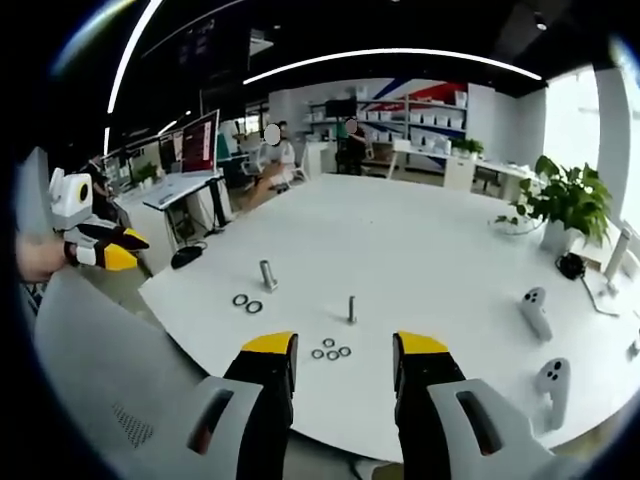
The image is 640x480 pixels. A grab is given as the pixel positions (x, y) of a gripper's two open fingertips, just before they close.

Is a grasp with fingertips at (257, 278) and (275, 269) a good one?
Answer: Yes

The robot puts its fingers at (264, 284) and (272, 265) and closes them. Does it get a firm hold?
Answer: Yes

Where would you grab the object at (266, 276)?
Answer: [[252, 276], [282, 271]]

